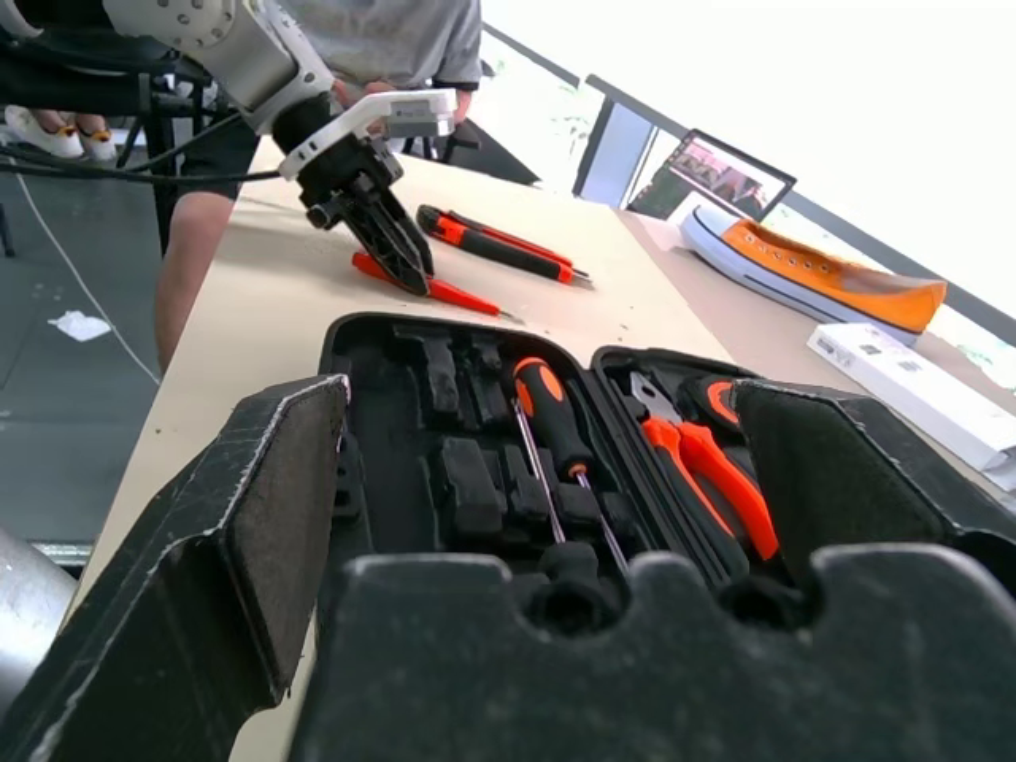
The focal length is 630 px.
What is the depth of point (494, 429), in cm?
31.1
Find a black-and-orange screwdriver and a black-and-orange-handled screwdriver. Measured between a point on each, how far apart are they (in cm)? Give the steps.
Black-and-orange screwdriver: pixel (545, 404), depth ≈ 32.2 cm
Black-and-orange-handled screwdriver: pixel (470, 237), depth ≈ 51.2 cm
Offset across the image ≈ 13.7 cm
Depth offset = 51.2 - 32.2 = 19.0 cm
Distance = √(offset across the image² + depth offset²) = √(13.7² + 19.0²) = 23.4 cm
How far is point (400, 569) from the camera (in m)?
0.051
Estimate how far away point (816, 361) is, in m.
0.560
